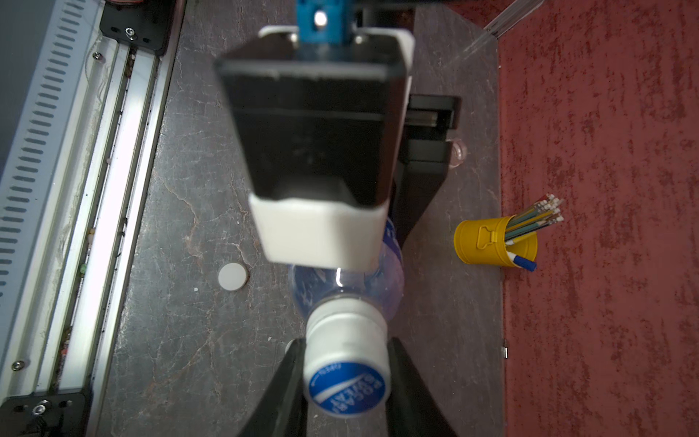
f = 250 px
If I'm looking through this camera, how far away is the blue-and-white cap seen at [347, 385]? Give it in millimeters.
Answer: 74 mm
